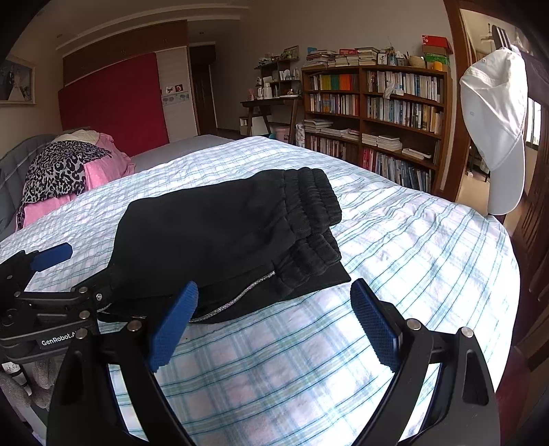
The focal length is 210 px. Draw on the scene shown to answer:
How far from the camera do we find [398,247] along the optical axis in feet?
0.659

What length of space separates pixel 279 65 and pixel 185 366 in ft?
10.311

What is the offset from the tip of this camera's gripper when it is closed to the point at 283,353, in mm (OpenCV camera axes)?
(7, 58, 6)

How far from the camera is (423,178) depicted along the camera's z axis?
1.395m

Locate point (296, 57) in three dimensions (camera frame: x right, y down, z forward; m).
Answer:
(0.326, -2.189, 2.107)

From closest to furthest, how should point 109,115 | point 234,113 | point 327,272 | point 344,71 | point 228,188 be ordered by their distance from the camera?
point 327,272 < point 228,188 < point 344,71 < point 109,115 < point 234,113

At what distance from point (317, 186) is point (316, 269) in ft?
0.272

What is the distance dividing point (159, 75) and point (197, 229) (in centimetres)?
376.0

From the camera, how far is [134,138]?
8.383 feet

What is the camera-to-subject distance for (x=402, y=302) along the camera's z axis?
0.152 m

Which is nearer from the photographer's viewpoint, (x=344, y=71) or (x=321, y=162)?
(x=321, y=162)

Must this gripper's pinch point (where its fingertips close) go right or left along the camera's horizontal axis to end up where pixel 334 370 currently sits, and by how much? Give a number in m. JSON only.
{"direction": "right", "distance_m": 0.043}

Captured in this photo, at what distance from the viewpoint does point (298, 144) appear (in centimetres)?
247.0

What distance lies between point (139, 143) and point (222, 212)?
3370 mm

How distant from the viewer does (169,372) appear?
11.9 cm

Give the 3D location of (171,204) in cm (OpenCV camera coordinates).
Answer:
(-13.6, -2.7, 26.2)

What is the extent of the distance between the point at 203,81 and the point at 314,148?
4.344 metres

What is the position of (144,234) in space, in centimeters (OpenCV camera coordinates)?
(-15.4, 1.1, 22.2)

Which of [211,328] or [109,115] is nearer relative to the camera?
[211,328]

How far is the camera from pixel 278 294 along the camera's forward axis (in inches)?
6.70

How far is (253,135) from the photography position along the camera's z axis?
10.404ft

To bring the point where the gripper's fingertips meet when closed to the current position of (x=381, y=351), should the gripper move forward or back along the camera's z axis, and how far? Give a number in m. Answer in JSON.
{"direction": "back", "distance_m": 0.062}

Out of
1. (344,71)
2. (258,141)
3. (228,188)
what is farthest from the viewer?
(344,71)

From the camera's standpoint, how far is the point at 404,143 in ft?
4.930

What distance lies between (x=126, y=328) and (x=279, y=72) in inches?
121.00

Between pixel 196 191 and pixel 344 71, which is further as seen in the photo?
pixel 344 71

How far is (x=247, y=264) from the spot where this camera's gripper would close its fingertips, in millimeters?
48
